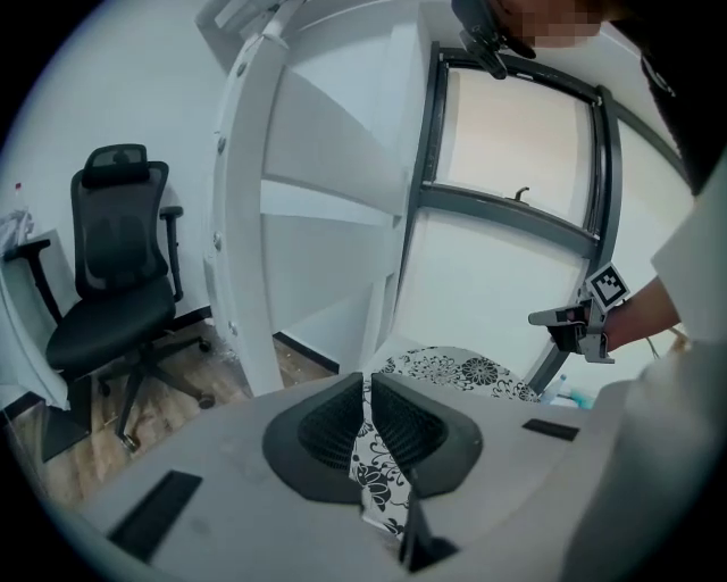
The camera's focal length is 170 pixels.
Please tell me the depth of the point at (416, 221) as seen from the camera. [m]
Approximately 0.738 meters.
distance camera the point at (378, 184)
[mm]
Approximately 247 millimeters.
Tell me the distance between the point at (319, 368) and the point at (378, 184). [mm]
Approximately 839 millimeters.
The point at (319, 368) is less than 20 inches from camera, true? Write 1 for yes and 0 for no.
0
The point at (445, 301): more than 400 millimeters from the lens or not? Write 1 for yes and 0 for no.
1
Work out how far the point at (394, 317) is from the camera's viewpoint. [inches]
Approximately 36.9 inches.
